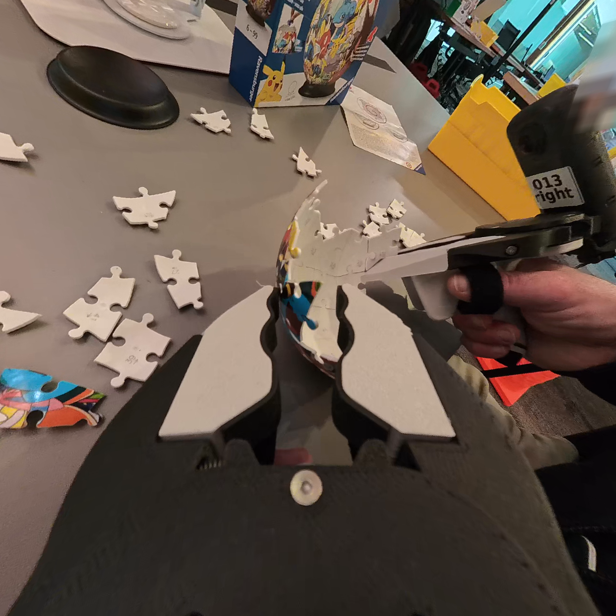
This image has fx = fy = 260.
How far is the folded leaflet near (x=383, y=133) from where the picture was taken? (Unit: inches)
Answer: Roughly 17.0in.
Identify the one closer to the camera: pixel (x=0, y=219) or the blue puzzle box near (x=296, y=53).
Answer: Pixel (x=0, y=219).
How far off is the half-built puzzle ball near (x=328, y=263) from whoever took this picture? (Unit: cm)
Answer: Roughly 19.5cm.
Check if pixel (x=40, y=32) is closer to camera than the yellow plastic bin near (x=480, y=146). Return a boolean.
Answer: True
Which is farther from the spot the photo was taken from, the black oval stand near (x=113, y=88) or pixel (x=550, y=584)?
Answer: The black oval stand near (x=113, y=88).
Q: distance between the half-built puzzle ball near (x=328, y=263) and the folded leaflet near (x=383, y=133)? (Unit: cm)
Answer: Roughly 36.7cm.
